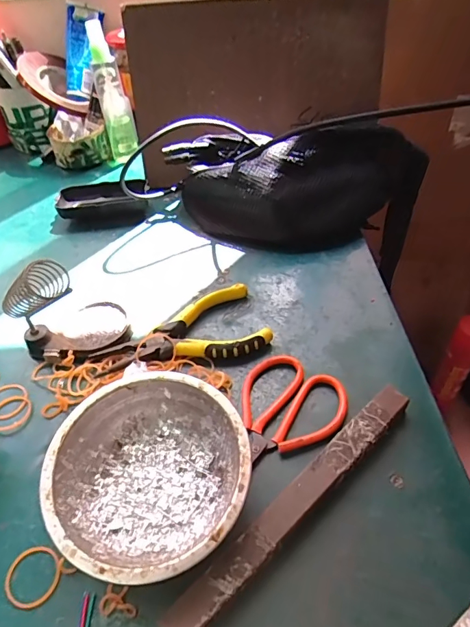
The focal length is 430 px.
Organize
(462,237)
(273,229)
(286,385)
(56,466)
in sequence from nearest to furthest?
(56,466) < (286,385) < (273,229) < (462,237)

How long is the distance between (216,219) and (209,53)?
7.32 inches

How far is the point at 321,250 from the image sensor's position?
47.0cm

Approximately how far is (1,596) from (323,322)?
0.306m

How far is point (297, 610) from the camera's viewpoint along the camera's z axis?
24.7cm

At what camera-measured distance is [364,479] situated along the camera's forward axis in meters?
0.297

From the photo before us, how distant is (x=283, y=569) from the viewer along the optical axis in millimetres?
261

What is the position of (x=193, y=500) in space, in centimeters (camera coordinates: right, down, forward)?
(-2.8, 12.6, 29.2)

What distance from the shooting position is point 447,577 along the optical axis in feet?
0.840

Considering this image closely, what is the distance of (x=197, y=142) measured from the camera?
1.603 ft

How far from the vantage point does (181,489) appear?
0.295m

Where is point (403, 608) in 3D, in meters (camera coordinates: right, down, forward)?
(0.096, 0.168, 0.247)

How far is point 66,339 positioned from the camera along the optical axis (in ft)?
1.272

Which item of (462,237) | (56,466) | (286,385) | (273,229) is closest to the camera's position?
(56,466)

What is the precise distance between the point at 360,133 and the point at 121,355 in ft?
1.107

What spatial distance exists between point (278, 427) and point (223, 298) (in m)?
0.140

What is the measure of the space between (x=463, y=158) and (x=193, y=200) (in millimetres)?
574

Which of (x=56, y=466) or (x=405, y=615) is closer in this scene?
(x=405, y=615)

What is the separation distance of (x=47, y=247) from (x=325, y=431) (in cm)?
37.1

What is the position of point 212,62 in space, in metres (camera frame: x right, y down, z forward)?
(-0.025, -0.284, 0.490)

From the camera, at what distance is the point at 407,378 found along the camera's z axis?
1.151 ft

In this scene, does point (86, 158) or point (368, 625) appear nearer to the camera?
point (368, 625)
